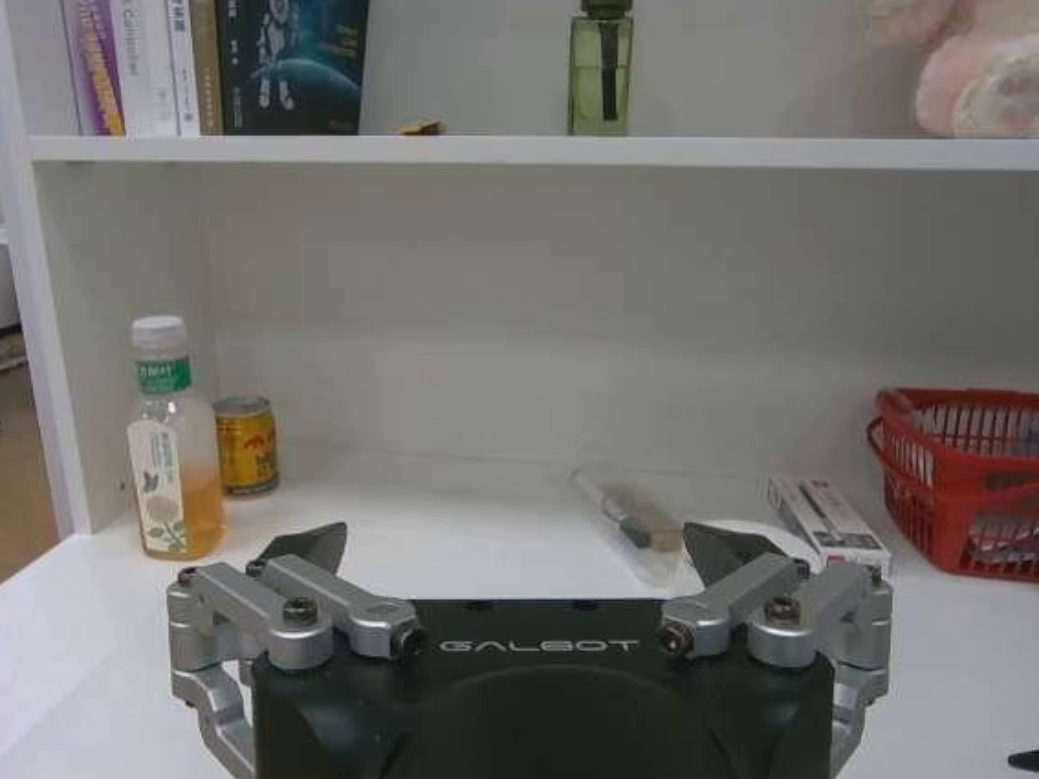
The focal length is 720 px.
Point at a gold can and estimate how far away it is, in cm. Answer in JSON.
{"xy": [246, 426], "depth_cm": 70.3}
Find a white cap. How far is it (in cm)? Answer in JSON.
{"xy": [156, 332], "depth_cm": 57.0}
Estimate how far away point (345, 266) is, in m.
0.788
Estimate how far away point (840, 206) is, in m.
0.688
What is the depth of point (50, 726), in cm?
42.2
